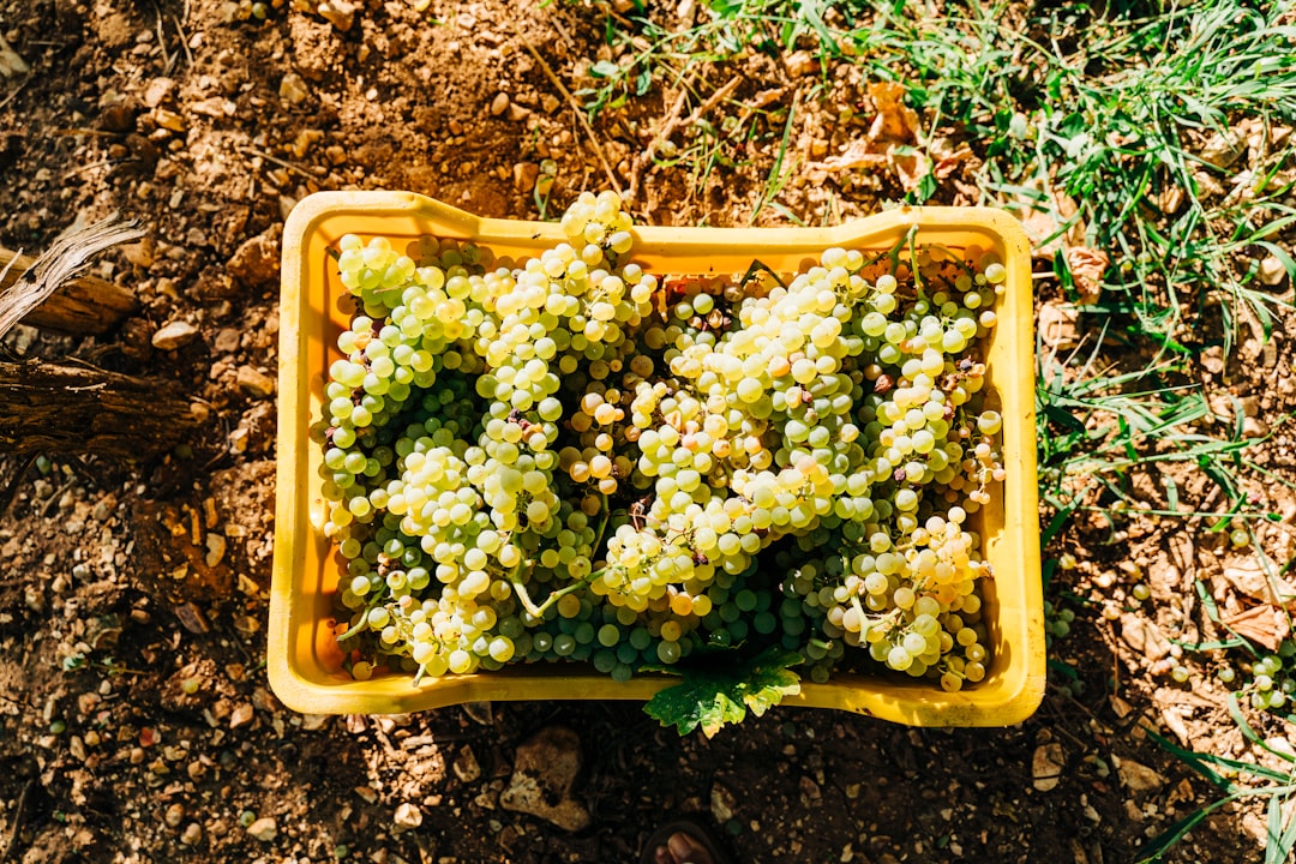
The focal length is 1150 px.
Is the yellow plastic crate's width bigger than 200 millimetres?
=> Yes
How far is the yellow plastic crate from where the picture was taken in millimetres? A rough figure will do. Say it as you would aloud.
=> Seven hundred ninety-five millimetres
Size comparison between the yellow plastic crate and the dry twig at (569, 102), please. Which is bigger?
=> The yellow plastic crate
